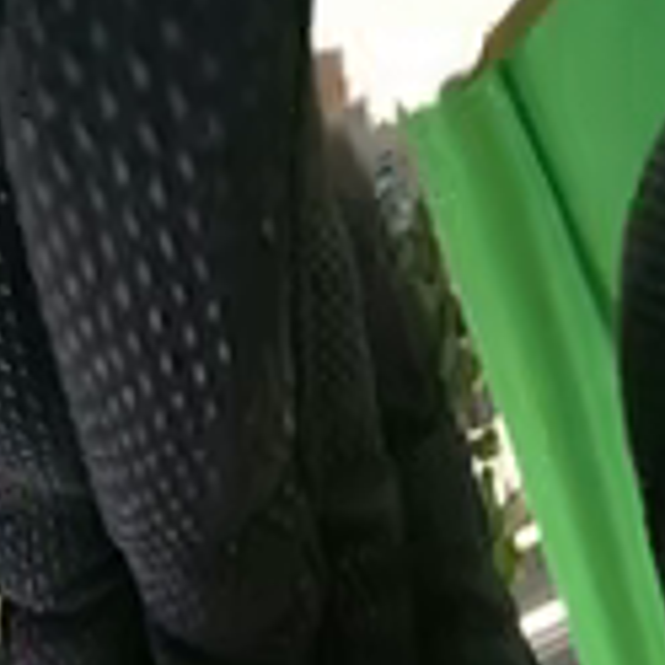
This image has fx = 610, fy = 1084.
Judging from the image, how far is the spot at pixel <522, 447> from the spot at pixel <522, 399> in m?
0.06m
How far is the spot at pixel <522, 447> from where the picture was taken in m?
1.34m
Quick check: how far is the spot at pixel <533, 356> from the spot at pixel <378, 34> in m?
1.15m
